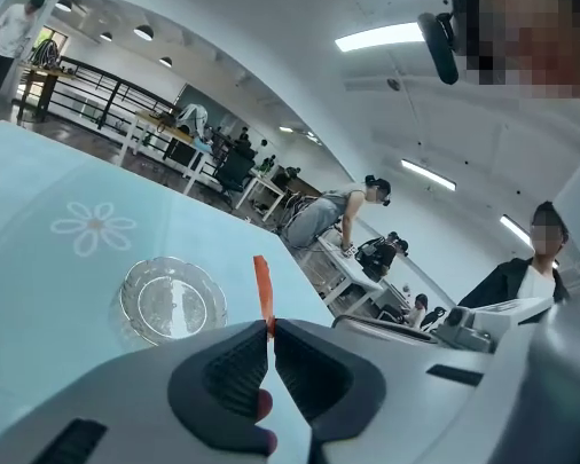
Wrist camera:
> The plate is how far from the camera? Answer in a sentence. Don't guess: give unknown if it isn't shown.
It's 0.21 m away.
